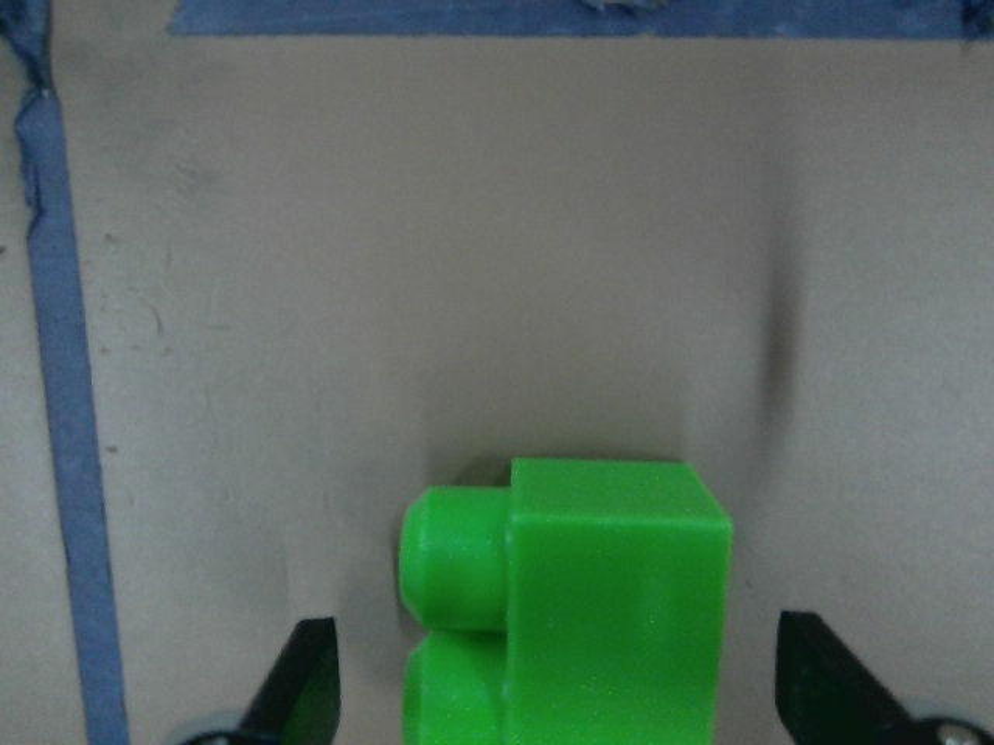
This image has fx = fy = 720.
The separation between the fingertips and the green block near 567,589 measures 0.043 m.
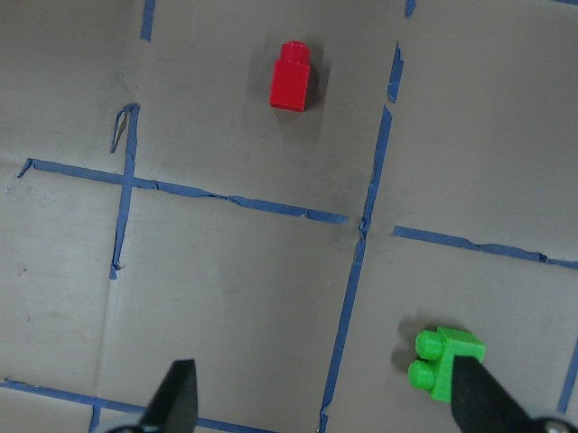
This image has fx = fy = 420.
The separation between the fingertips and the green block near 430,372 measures 0.288 m.
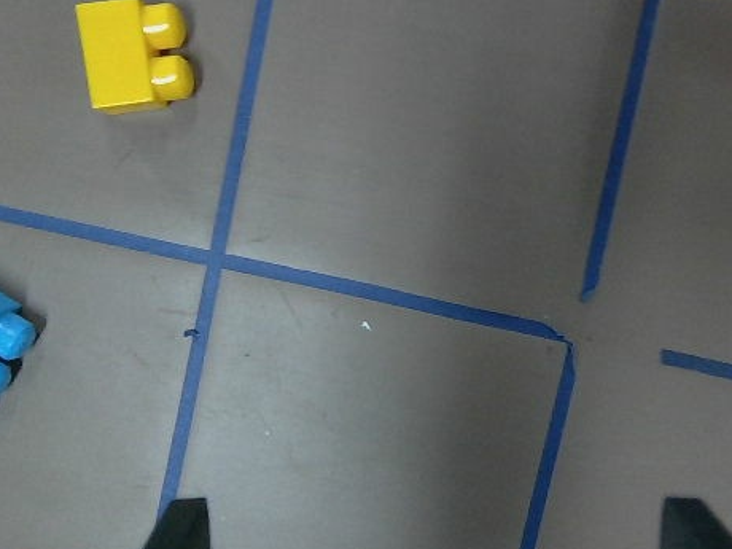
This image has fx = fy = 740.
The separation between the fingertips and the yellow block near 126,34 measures 0.373 m.
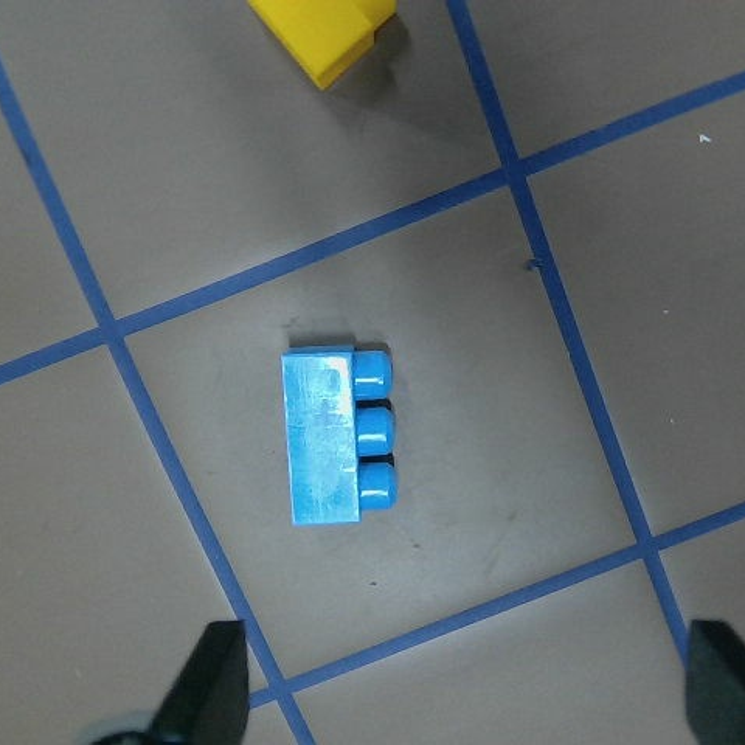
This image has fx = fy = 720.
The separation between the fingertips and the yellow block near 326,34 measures 0.299 m.
